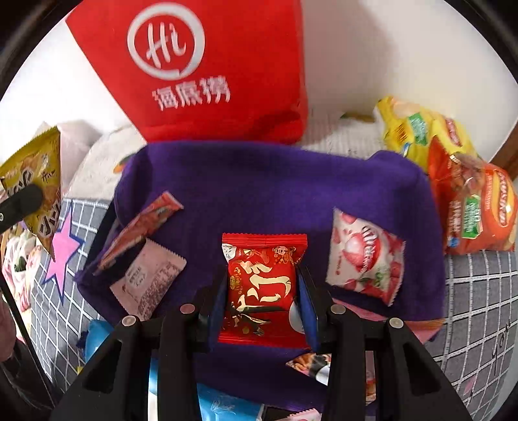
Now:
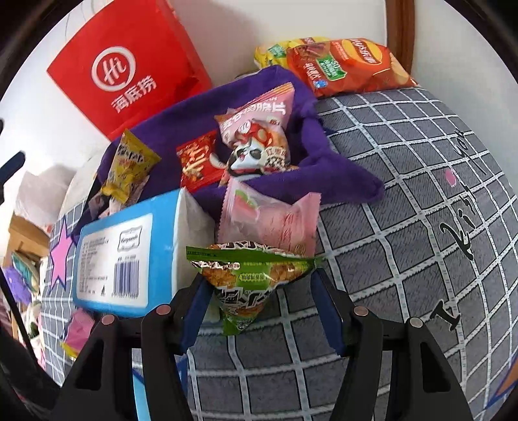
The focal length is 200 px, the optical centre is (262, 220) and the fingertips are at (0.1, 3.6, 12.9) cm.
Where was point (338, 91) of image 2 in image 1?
[460, 253]
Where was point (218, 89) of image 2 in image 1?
[328, 158]
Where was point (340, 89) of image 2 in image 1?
[463, 251]
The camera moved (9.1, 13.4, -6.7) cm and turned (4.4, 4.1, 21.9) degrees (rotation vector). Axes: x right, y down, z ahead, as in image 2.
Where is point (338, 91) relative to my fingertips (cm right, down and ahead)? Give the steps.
Match in image 1: (460, 253)
Lens distortion: too large to triangulate
Depth ≈ 20.3 cm
Right of the camera ≈ 9.7 cm
Down from the camera ≈ -16.5 cm
From the fingertips = (right, down, depth) - fingertips = (9.7, -16.5, 20.3) - (0.1, 3.6, 12.9) = (9.6, -20.1, 7.4) cm
Would closing now pinch that exact spot? no
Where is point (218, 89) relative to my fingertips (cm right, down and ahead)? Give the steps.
Match in image 1: (328, 158)
Lens distortion: too large to triangulate
Depth ≈ 24.3 cm
Right of the camera ≈ -6.5 cm
Down from the camera ≈ -19.3 cm
From the fingertips = (right, down, depth) - fingertips = (-6.5, -19.3, 24.3) - (0.1, 3.6, 12.9) = (-6.6, -22.9, 11.4) cm
Would closing now pinch that exact spot? no
